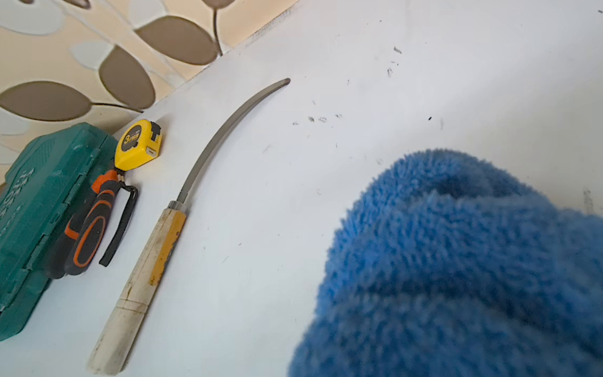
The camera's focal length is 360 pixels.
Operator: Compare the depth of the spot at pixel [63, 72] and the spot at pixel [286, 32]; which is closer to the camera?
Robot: The spot at pixel [286, 32]
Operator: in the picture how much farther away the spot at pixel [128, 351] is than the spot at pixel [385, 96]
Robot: 4.9 centimeters
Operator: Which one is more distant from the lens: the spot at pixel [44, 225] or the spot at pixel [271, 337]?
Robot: The spot at pixel [44, 225]
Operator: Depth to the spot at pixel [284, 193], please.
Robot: 31.2 centimeters
